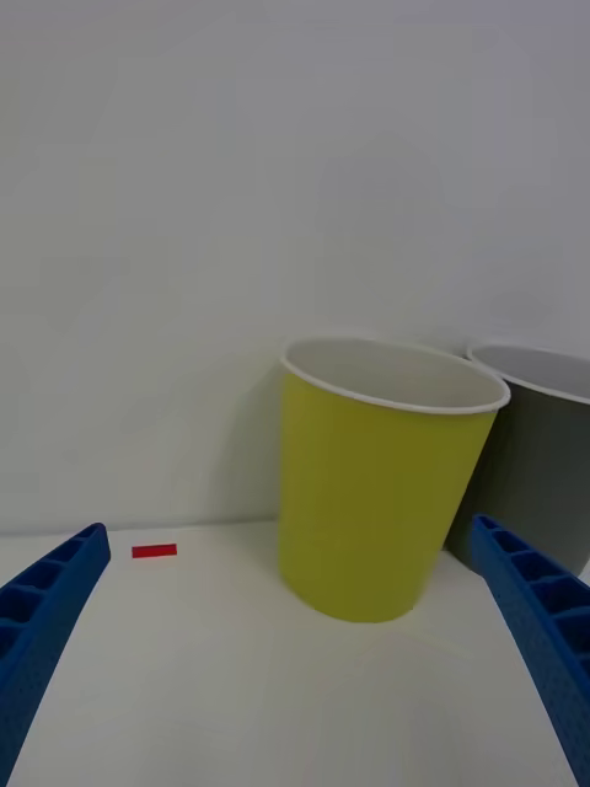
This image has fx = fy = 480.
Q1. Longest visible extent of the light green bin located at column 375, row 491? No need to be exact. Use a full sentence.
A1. The estimate for the length of the light green bin located at column 375, row 491 is 0.28 metres.

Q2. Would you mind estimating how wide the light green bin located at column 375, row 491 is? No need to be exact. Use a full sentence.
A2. The physical width of the light green bin located at column 375, row 491 comes out to 0.17 metres.

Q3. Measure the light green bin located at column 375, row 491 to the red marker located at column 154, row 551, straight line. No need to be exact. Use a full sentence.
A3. In the real scene, the light green bin located at column 375, row 491 and the red marker located at column 154, row 551 are separated by 0.26 metres, point to point.

